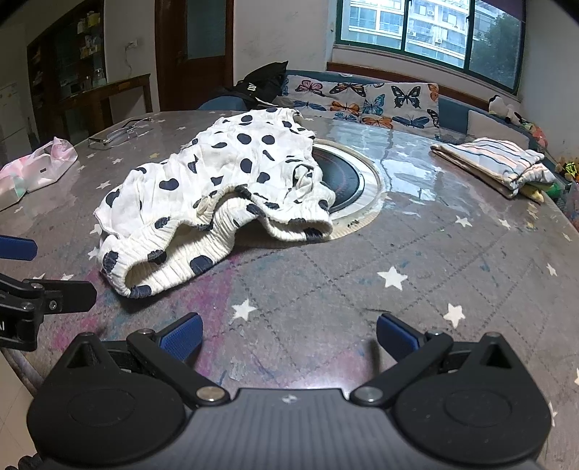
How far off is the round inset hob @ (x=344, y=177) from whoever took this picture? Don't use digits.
thirteen inches

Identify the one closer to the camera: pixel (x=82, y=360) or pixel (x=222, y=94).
pixel (x=82, y=360)

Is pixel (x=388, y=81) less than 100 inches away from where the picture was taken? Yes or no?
yes

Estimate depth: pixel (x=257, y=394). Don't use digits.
two inches

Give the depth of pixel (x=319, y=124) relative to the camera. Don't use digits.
twenty-one inches

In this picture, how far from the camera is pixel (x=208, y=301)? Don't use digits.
seven inches

